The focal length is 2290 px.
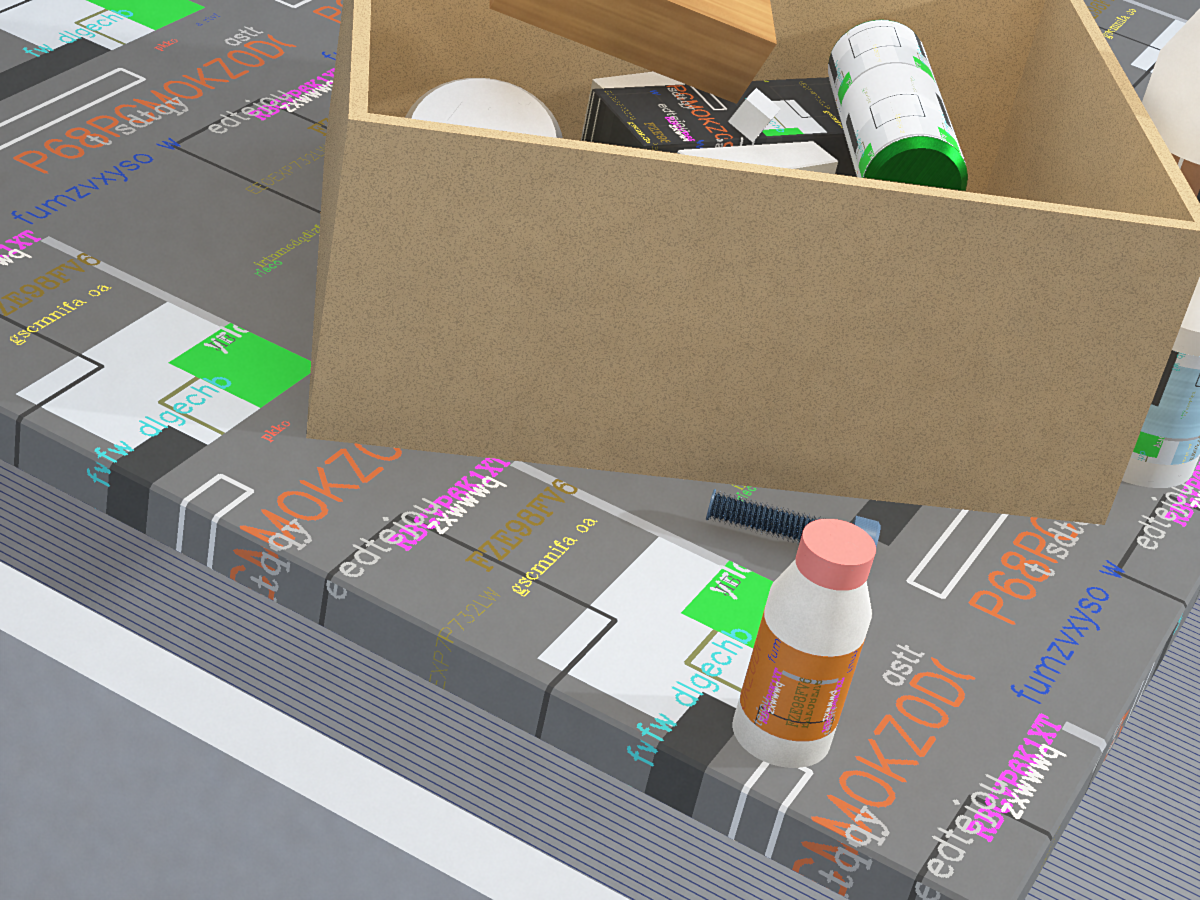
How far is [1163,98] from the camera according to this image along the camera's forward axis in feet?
3.814

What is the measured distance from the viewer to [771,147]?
1.205 metres

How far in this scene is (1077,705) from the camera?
1025mm

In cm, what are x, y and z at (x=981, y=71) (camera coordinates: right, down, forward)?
(22.0, -21.9, 132.2)

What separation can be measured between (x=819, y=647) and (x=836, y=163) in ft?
1.220

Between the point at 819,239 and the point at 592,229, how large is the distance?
10.4 centimetres

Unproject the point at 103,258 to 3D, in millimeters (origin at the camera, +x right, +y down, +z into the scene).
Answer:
(-257, -99, 1182)

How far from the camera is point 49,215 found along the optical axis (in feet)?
3.961

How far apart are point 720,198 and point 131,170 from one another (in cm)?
39.4

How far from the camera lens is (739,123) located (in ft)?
3.912

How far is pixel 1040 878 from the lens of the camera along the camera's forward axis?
6.225 ft

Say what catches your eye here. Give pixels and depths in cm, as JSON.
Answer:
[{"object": "can", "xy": [894, 108], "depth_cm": 114.9}, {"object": "bottle", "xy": [807, 647], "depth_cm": 91.9}]

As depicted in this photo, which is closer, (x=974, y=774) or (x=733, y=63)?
(x=974, y=774)

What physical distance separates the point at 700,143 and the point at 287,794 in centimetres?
70.4

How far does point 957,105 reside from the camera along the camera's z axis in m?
1.334

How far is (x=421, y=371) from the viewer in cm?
106.8

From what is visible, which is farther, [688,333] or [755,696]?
[688,333]
